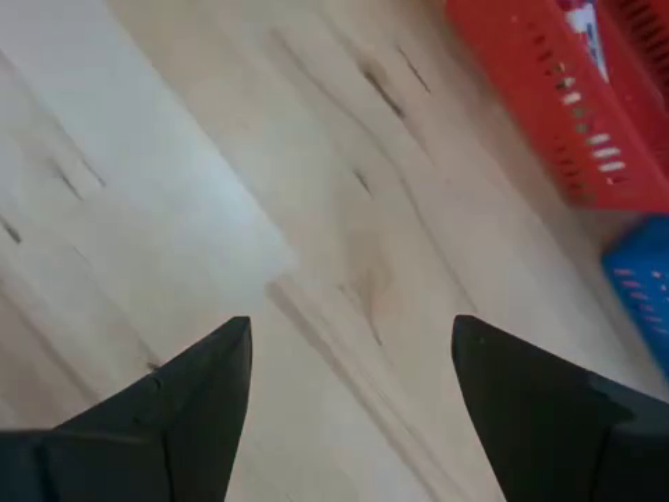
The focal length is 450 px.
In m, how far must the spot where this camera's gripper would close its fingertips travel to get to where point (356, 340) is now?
0.09

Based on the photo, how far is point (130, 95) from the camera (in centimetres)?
17.6

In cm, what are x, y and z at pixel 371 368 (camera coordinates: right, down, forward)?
(1.6, 5.2, 20.1)

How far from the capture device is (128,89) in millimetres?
176

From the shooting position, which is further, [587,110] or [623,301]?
[623,301]

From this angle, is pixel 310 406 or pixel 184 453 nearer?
pixel 184 453

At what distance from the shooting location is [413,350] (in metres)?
0.21

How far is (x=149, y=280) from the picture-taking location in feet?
0.57

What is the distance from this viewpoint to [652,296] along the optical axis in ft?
0.74

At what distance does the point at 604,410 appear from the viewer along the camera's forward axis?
6.3cm

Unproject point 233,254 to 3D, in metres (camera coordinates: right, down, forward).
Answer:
(-0.042, 0.001, 0.185)

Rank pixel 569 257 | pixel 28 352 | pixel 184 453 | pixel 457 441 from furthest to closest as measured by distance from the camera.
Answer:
pixel 569 257, pixel 457 441, pixel 28 352, pixel 184 453

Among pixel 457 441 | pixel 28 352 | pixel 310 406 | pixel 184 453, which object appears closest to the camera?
pixel 184 453

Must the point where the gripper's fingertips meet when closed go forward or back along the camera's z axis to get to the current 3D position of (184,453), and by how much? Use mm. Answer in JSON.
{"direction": "back", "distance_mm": 47}

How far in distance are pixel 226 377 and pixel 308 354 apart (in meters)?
0.11

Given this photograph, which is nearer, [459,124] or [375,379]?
[375,379]

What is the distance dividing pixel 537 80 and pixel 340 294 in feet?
0.42

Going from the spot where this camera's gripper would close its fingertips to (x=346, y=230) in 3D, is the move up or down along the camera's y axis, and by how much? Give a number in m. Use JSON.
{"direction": "up", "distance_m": 0.028}

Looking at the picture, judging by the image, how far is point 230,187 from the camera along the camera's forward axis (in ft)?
0.61

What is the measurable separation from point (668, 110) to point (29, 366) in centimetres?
33.9

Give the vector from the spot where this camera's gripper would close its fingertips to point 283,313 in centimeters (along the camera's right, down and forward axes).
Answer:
(-2.6, 0.7, 8.1)

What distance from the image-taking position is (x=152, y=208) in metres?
0.18

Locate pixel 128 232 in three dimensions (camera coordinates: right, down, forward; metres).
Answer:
(-0.081, -0.007, 0.173)

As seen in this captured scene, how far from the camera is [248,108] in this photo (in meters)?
0.19

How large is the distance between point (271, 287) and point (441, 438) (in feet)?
0.35

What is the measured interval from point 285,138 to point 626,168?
0.477 feet

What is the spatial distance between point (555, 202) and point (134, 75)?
21.0 cm
